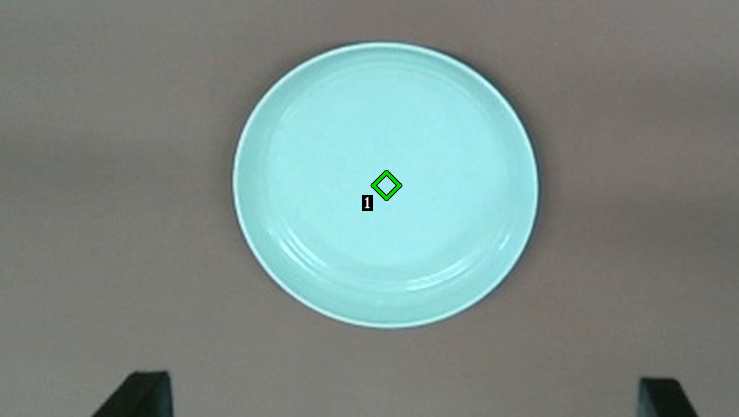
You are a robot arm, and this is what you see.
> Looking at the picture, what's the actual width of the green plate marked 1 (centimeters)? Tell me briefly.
roughly 19.9 centimetres
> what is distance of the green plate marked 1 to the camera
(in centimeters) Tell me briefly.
53.7 centimetres from the camera.
